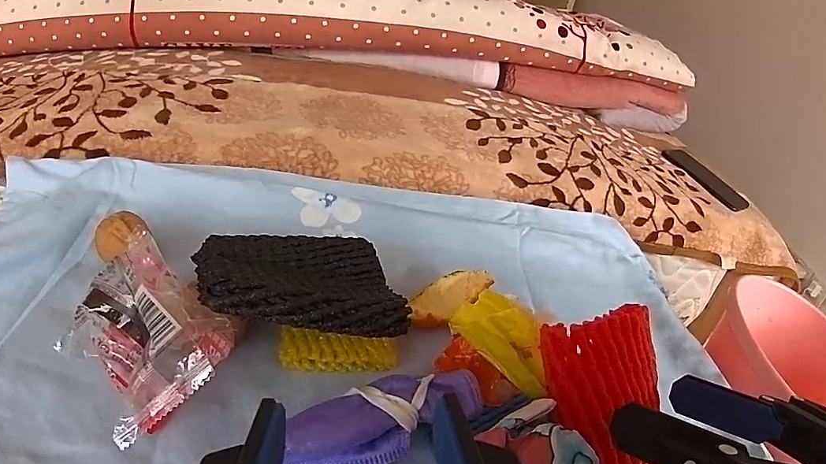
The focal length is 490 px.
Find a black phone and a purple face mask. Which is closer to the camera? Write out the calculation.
Black phone: pixel (682, 158), depth ≈ 60.6 cm
Purple face mask: pixel (358, 432), depth ≈ 18.1 cm
Depths: 18.1 < 60.6
Answer: purple face mask
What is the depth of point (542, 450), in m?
0.157
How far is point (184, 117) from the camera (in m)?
0.408
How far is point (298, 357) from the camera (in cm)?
22.3
